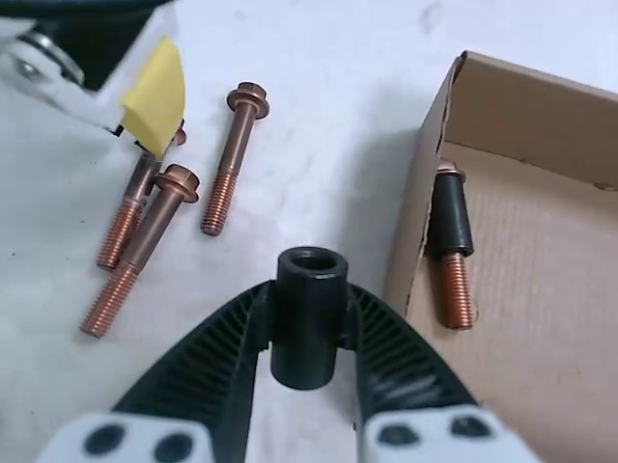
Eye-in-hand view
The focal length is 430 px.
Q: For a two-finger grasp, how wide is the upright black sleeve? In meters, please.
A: 0.020 metres
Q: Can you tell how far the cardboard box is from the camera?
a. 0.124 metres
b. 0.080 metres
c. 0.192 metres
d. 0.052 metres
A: c
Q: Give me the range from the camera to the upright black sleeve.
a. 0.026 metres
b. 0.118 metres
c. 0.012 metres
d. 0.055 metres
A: b
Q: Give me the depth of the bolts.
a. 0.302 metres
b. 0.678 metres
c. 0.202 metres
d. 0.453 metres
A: c
